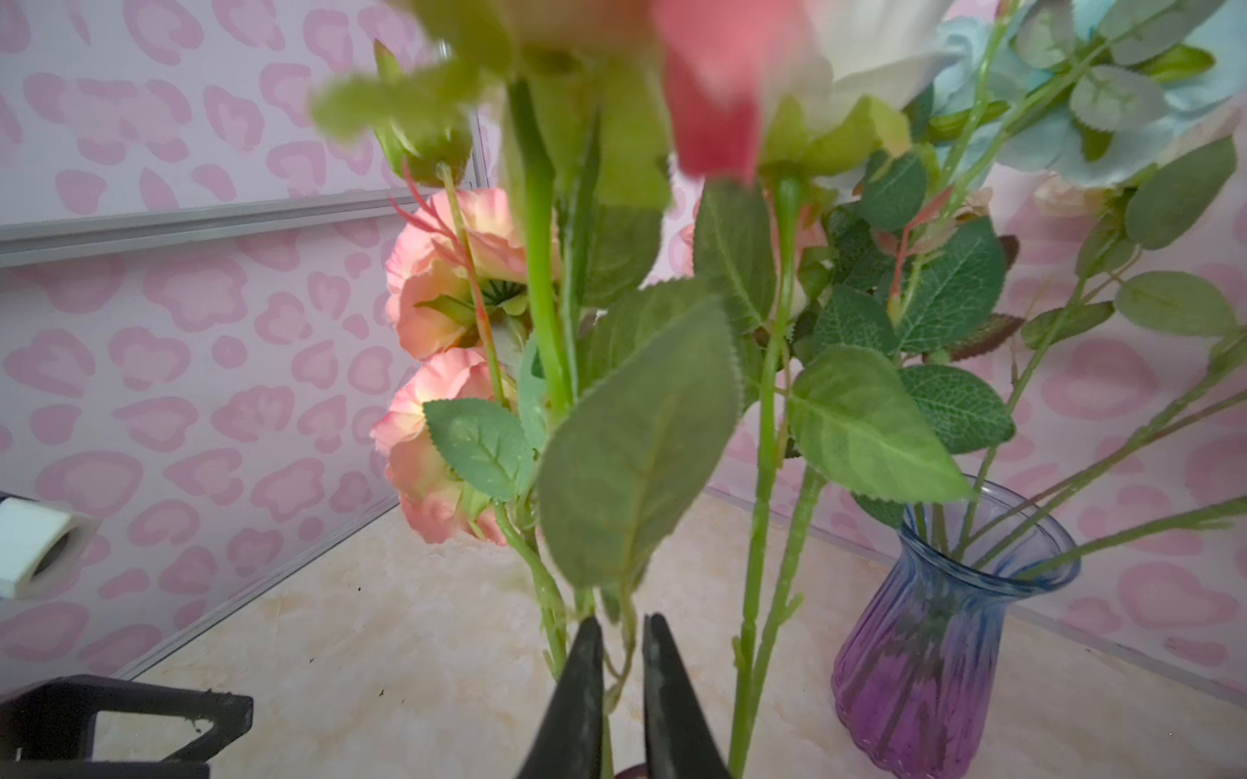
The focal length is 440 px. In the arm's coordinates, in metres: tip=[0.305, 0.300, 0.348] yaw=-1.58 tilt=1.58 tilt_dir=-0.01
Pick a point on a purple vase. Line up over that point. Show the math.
Purple vase: at (916, 663)
Where the gripper would land: (614, 641)
Error right in the image ≈ 0.208 m
Error up in the image ≈ 0.140 m, after correcting for the viewing angle (in raw pixels, the point is below the landing spot)
Image right, in the arm's axes = (cos(yaw), sin(yaw)) = (cos(-1.58), sin(-1.58)) = (-0.009, -1.000)
Image up, in the arm's axes = (-sin(yaw), cos(yaw)) = (1.000, -0.009)
Move = error right · image right + error up · image up = 0.208 · (-0.009, -1.000) + 0.140 · (1.000, -0.009) = (0.138, -0.209) m
Goal = tip + move = (0.305, 0.300) + (0.138, -0.209) = (0.443, 0.091) m
Length of the move = √(0.138² + (-0.209)²) = 0.250 m
Lined up already (within 0.02 m)? 0.250 ≥ 0.02, so no
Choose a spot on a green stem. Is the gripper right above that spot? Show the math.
Green stem: at (790, 193)
Where the gripper would land: (614, 641)
Error right in the image ≈ 0.055 m
Error up in the image ≈ 0.074 m
Image right, in the arm's axes = (cos(yaw), sin(yaw)) = (cos(-1.58), sin(-1.58)) = (-0.009, -1.000)
Image up, in the arm's axes = (-sin(yaw), cos(yaw)) = (1.000, -0.009)
Move = error right · image right + error up · image up = 0.055 · (-0.009, -1.000) + 0.074 · (1.000, -0.009) = (0.074, -0.056) m
Goal = tip + move = (0.305, 0.300) + (0.074, -0.056) = (0.379, 0.244) m
Length of the move = √(0.074² + (-0.056)²) = 0.093 m
Lined up (within 0.02 m)? 0.093 ≥ 0.02, so no
